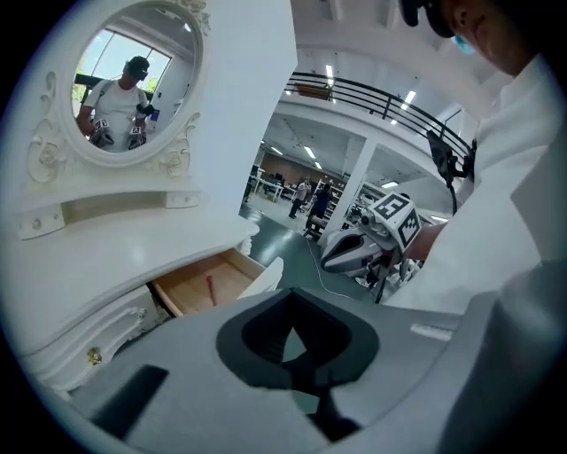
Operator: Tell me how far into the scene point 361,163 sits, measured from the camera.
Robot: approximately 92.5 inches
Operator: Tell me how far into the scene the stick at 211,288 sits, measured from the camera.
Robot: approximately 16.0 inches
Operator: Tell me how far into the scene point 185,207 sits, measured from the camera.
Robot: approximately 20.8 inches
Operator: Tell me how far into the scene point 313,104 sits, measured from the camera.
Robot: approximately 87.6 inches
